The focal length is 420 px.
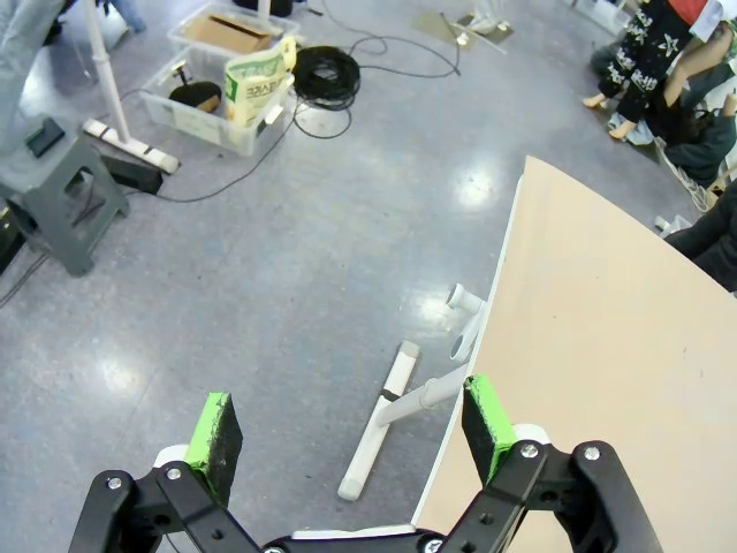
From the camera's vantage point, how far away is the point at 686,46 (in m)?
1.684

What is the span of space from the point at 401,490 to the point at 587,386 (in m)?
0.923

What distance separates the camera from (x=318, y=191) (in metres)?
1.548

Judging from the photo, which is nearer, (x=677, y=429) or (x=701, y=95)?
(x=677, y=429)

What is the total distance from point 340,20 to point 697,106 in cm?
239.6

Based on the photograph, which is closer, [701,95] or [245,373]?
[245,373]

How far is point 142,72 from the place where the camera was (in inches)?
67.60

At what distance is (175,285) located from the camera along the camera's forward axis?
1302 mm

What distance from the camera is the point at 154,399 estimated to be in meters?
1.137

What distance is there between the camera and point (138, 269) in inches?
51.25

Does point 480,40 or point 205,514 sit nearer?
point 205,514

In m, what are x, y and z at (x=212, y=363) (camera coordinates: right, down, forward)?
(-0.483, 0.252, 1.218)

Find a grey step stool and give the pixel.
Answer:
(63,196)

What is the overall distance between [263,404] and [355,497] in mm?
387

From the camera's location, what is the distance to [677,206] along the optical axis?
211.8 centimetres

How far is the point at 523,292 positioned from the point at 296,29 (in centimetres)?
175.2

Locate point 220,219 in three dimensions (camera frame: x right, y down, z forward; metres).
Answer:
(-0.533, -0.226, 1.432)

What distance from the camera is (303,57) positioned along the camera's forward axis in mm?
1834

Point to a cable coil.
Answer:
(325, 75)
